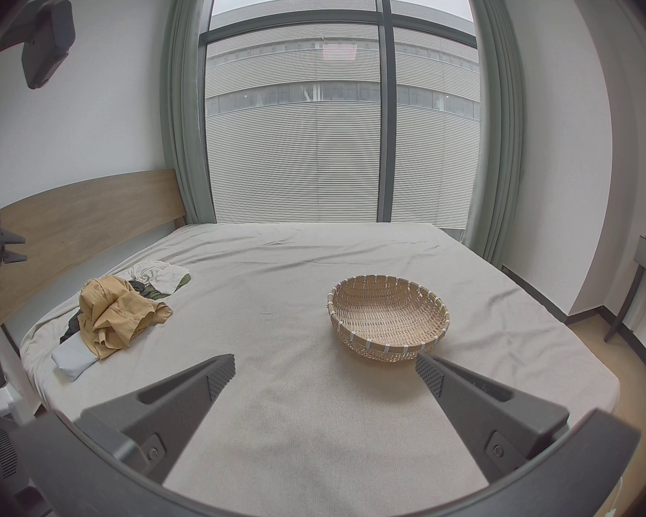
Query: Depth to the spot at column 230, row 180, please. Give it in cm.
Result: Roughly 140.6 centimetres.
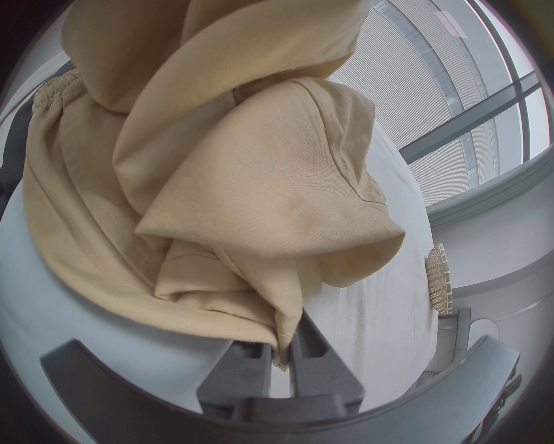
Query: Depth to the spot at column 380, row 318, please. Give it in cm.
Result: Roughly 16.5 centimetres.
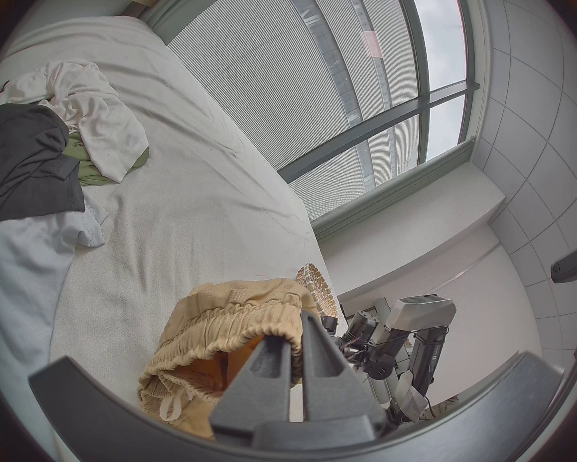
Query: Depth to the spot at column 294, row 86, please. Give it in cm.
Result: Roughly 92.2 centimetres.
